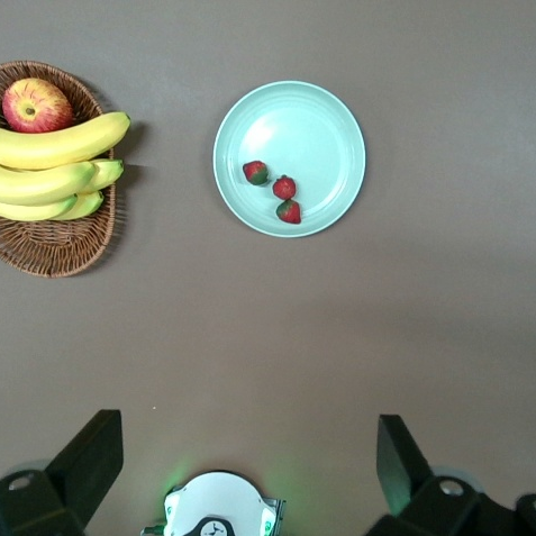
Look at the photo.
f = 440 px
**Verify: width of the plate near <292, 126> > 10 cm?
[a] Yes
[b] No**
[a]

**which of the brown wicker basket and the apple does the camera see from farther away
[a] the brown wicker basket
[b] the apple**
[a]

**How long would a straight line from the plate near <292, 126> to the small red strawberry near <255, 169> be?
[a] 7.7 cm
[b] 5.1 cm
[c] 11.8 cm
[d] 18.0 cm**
[a]

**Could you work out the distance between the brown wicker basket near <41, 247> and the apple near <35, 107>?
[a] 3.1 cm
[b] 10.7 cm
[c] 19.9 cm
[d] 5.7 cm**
[c]

